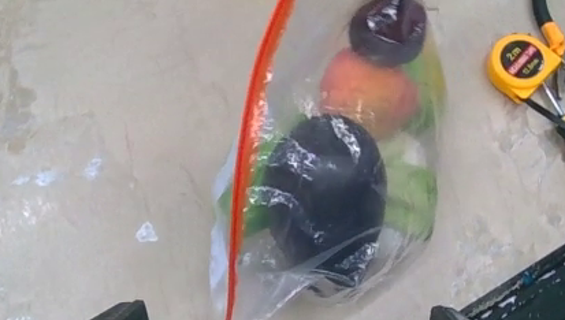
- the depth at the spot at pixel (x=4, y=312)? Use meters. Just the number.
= 0.440
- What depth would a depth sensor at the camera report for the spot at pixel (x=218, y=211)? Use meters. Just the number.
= 0.465
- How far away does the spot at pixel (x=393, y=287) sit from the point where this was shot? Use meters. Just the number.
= 0.480
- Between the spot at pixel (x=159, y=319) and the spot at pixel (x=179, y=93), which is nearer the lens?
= spot at pixel (x=159, y=319)
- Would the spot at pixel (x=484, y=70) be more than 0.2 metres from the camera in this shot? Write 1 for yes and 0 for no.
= 1
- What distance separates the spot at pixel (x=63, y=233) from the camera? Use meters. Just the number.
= 0.465
